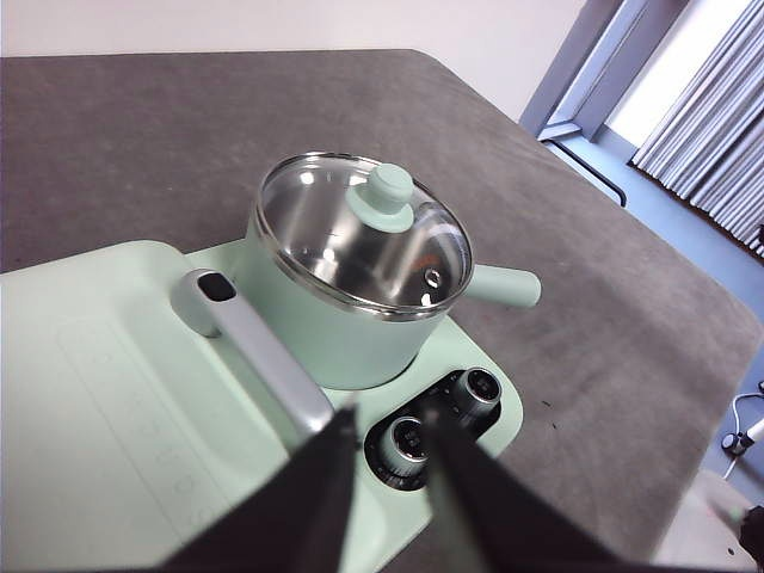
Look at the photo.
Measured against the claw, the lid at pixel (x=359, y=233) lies left.
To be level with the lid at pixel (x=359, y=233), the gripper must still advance 23.9 cm.
